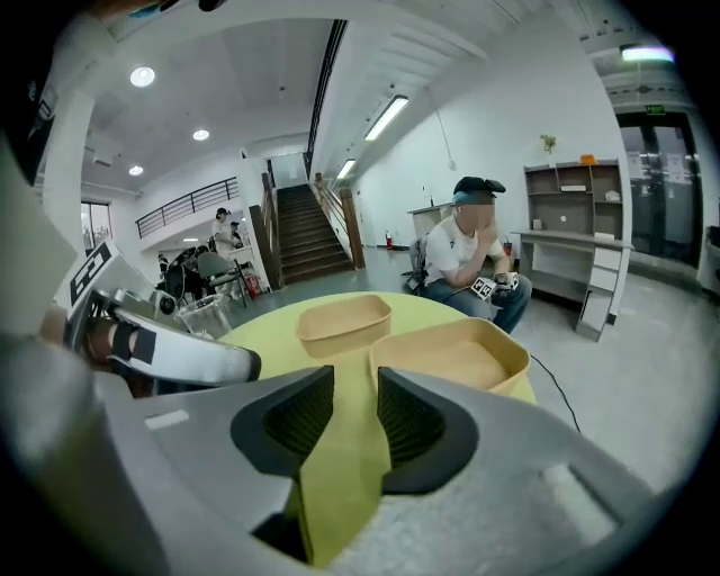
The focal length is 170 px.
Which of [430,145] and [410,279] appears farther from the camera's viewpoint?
[430,145]

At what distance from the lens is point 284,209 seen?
416.8cm

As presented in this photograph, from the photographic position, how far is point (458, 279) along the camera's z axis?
804 millimetres

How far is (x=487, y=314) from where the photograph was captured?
659mm

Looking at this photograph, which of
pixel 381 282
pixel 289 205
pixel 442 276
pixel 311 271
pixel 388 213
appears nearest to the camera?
pixel 442 276

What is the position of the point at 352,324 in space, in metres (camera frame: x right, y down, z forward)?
(-0.009, 0.086, 0.351)

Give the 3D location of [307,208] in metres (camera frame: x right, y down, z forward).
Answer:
(-1.297, -1.970, 4.172)

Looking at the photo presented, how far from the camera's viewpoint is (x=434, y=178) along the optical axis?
215.3 cm

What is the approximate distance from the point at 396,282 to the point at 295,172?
661.4 centimetres

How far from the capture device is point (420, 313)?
34.1cm

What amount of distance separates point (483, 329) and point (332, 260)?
9.266 feet

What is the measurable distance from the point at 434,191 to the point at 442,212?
431mm

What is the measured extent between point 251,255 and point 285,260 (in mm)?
667

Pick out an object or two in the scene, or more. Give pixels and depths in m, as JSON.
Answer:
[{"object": "seated person", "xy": [474, 260], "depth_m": 0.733}]

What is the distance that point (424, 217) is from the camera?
2074mm

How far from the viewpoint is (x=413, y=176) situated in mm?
2549

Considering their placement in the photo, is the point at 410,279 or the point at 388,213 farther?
the point at 388,213

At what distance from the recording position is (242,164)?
1982mm
